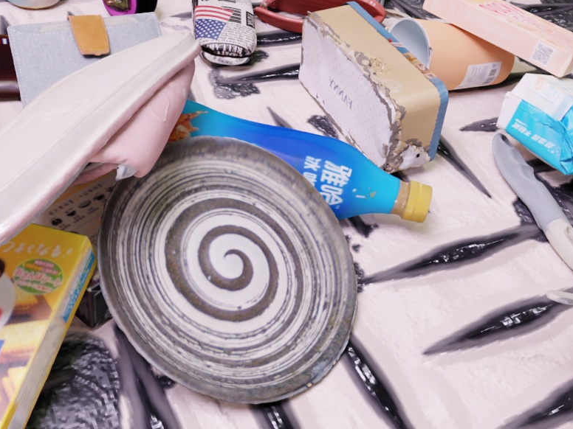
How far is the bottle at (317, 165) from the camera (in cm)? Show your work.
Edges: (184, 105), (426, 217)
Real span ≈ 20.6 cm
Span in the image = √((426 − 184)² + (217 − 105)²) = 267 px
Focal length ≈ 680 px
Distance from the camera = focal length × real span ÷ span in the image = 680 × 20.6 ÷ 267 = 52.5 cm
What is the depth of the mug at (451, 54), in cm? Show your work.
Edges: (389, 27), (501, 82)
Real span ≈ 12.8 cm
Span in the image = √((501 − 389)² + (82 − 27)²) = 125 px
Distance from the camera = focal length × real span ÷ span in the image = 680 × 12.8 ÷ 125 = 69.6 cm
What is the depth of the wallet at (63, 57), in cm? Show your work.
Edges: (13, 63), (162, 33)
Real span ≈ 13.1 cm
Span in the image = √((162 − 13)² + (63 − 33)²) = 152 px
Distance from the camera = focal length × real span ÷ span in the image = 680 × 13.1 ÷ 152 = 58.6 cm
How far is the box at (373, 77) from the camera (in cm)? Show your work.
Edges: (303, 23), (436, 151)
Real span ≈ 16.8 cm
Span in the image = √((436 − 303)² + (151 − 23)²) = 185 px
Distance from the camera = focal length × real span ÷ span in the image = 680 × 16.8 ÷ 185 = 61.8 cm
